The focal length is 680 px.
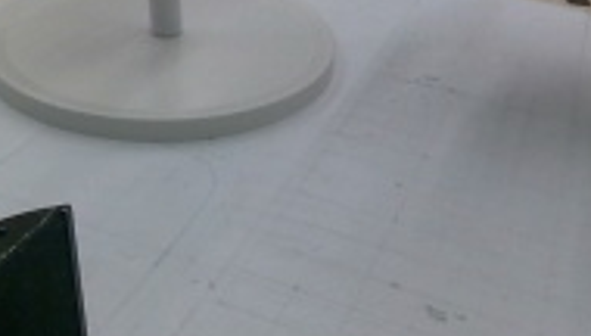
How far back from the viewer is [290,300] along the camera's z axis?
26.4 centimetres

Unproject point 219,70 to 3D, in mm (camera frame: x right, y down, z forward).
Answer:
(-43, -55, 387)

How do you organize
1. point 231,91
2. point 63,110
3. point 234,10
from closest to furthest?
point 63,110 < point 231,91 < point 234,10

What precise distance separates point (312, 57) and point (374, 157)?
0.092 m

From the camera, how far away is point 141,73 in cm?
37.7

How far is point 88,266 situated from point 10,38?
0.187 metres

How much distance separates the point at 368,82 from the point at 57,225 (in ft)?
1.115

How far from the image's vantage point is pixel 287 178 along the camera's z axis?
328mm

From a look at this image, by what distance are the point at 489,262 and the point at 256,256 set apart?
0.101 m

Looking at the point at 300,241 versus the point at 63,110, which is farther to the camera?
the point at 63,110

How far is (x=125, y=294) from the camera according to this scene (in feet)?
0.856

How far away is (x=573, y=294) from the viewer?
27.9 cm

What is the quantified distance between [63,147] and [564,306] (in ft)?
0.797

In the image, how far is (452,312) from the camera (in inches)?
10.42

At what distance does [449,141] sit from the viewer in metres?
0.368

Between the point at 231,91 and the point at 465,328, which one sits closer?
the point at 465,328

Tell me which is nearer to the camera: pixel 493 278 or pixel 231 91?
pixel 493 278

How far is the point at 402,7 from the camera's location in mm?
519

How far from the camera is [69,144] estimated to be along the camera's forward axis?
1.110 ft

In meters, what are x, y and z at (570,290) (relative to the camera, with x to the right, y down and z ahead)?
(0.117, 0.052, 0.280)

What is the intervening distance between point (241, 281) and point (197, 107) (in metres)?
0.116

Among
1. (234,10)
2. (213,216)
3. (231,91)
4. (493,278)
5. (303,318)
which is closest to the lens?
(303,318)

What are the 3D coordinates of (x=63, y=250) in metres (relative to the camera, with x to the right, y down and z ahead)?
(-0.031, 0.011, 0.091)
